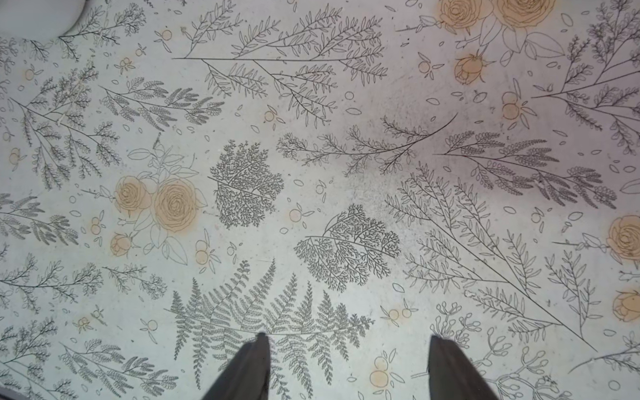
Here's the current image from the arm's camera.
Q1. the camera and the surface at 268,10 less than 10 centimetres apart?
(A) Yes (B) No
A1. B

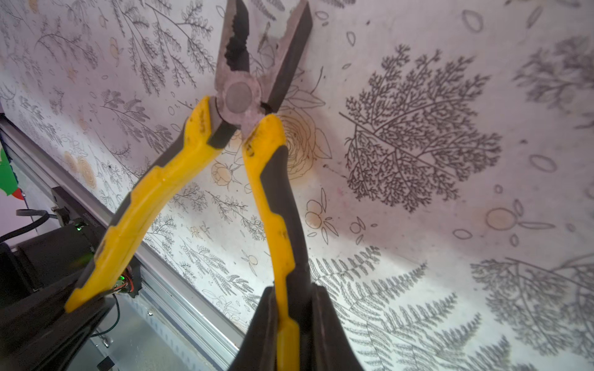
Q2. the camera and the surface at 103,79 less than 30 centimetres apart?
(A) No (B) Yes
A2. B

